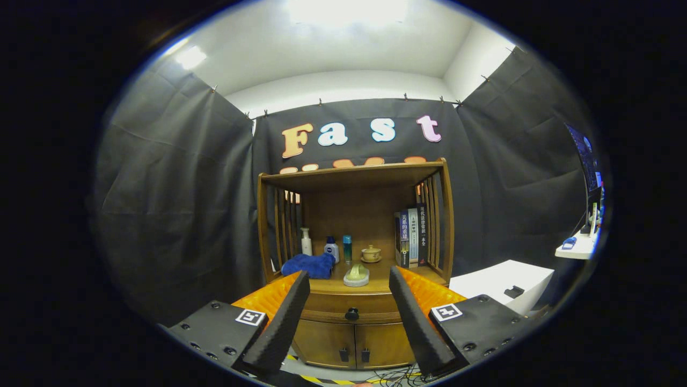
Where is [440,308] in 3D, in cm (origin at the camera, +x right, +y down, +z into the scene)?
(5.1, 7.2, 6.3)

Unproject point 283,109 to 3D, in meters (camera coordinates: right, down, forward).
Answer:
(-0.716, -1.072, 1.600)

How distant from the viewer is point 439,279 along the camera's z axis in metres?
0.434

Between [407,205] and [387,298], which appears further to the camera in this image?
[407,205]

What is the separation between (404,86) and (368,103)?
138.1cm

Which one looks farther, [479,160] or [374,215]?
[479,160]

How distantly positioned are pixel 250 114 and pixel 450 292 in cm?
218.2

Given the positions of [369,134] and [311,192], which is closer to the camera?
[311,192]

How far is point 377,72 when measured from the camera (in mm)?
2293

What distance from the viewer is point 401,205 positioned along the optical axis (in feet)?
2.705

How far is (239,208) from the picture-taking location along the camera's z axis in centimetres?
111.8

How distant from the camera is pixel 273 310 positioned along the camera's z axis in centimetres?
7.5

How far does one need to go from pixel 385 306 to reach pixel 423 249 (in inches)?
11.27

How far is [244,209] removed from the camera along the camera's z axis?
1.165m

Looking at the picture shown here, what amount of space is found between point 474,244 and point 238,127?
2399 millimetres

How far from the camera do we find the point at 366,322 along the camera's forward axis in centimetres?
38.5

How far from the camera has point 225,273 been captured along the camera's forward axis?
0.826 meters

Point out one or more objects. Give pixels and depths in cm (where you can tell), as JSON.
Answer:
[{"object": "blue cloth", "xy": [309, 265], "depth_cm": 58.6}, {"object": "countertop", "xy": [375, 277], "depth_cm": 57.3}, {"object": "white box", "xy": [502, 282]}, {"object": "wooden cabinet", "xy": [354, 226], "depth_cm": 84.2}, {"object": "white shelf", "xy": [577, 248]}, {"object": "dark round knob", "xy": [351, 313], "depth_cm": 40.7}]
